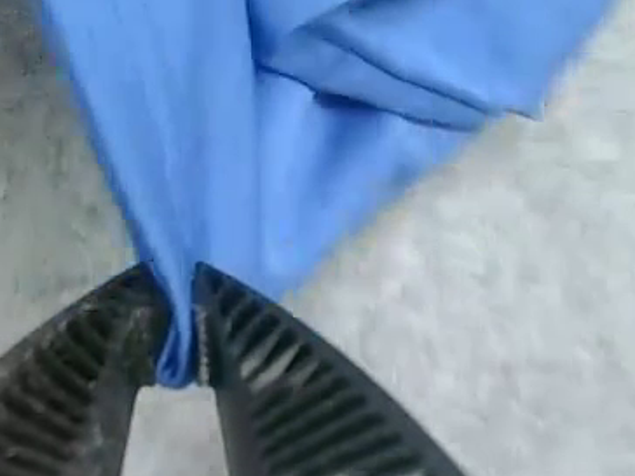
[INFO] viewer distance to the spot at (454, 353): 11.0 inches
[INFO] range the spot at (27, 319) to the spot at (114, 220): 1.4 inches
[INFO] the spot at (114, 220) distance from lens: 8.6 inches
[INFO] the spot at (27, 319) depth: 8.4 inches
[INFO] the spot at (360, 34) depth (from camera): 8.3 inches
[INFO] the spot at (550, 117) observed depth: 10.8 inches
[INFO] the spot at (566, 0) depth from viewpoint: 9.3 inches
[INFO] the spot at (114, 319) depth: 4.6 inches
